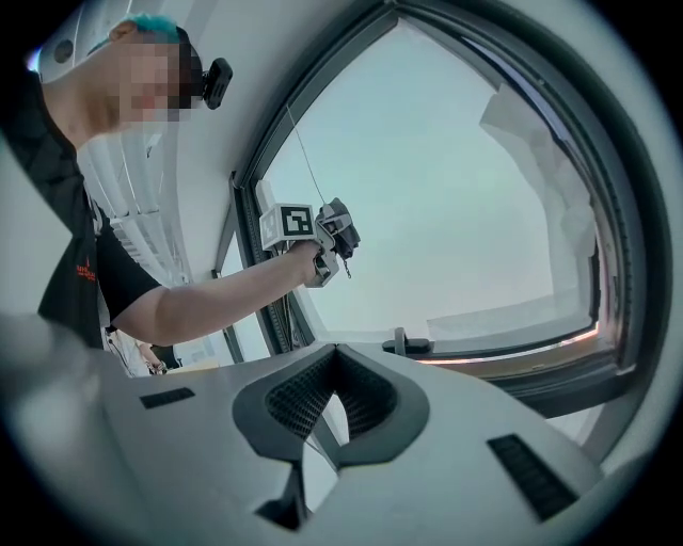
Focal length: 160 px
Find the depth of pixel (303, 274).
0.285 m.

Find the depth of pixel (485, 238).
0.227 m.

Find the depth of pixel (410, 314).
0.353 m.

Find the depth of pixel (408, 209).
0.313 m.

